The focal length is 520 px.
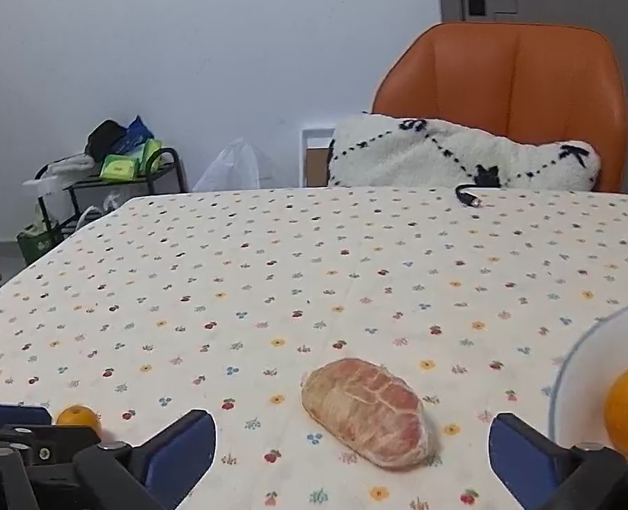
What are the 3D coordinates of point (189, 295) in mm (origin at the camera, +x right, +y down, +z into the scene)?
(-91, 28, 372)

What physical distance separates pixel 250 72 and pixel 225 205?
1361mm

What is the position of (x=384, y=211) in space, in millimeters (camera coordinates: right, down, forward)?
(64, -40, 469)

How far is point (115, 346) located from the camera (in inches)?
12.69

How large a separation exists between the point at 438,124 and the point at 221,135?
1209 mm

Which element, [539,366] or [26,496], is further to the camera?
[539,366]

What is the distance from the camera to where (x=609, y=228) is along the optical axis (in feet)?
1.275

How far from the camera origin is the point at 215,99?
1.836 meters

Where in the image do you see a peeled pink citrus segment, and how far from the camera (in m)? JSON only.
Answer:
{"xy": [369, 423], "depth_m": 0.218}

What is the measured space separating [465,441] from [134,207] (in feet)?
1.572

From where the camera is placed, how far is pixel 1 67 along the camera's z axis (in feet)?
6.611

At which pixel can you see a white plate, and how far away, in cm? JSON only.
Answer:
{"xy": [566, 392], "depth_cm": 18.2}

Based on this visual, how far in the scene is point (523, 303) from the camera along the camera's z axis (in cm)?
30.7

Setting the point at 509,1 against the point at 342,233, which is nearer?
the point at 342,233

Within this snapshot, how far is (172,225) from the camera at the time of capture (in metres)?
0.507

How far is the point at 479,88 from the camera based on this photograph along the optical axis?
2.925 ft

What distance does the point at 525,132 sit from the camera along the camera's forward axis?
0.861 meters

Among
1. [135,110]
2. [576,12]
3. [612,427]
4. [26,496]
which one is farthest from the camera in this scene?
[135,110]

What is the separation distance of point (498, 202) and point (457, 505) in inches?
13.30
